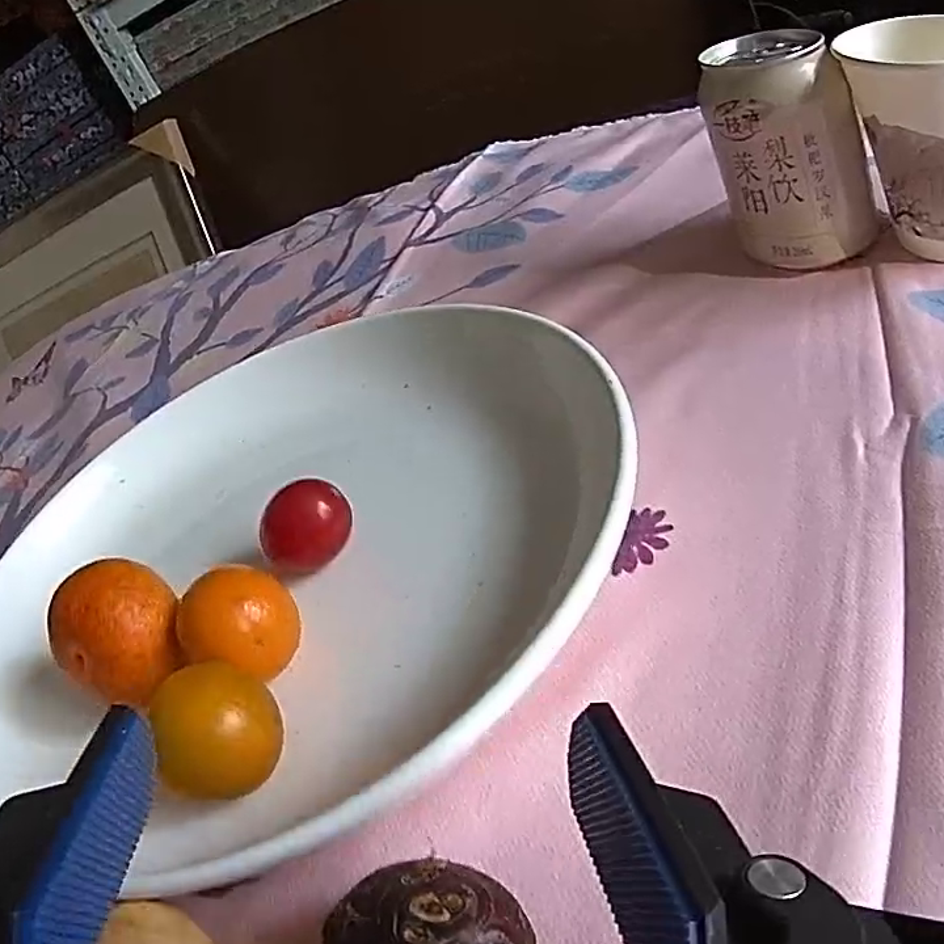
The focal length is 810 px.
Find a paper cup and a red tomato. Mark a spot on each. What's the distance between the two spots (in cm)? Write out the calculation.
Paper cup: pixel (938, 146), depth ≈ 20.7 cm
Red tomato: pixel (304, 522), depth ≈ 26.1 cm
Gap across the image ≈ 25.4 cm
Depth gap = 26.1 - 20.7 = 5.4 cm
Total distance = √(gap across the image² + depth gap²) = √(25.4² + 5.4²) = 26.0 cm
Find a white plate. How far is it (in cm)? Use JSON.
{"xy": [492, 408], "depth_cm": 28.8}
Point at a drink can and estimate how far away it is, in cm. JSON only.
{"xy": [787, 152], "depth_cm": 24.9}
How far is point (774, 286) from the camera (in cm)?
28.2
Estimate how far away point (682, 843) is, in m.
0.080
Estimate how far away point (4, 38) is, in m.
1.297
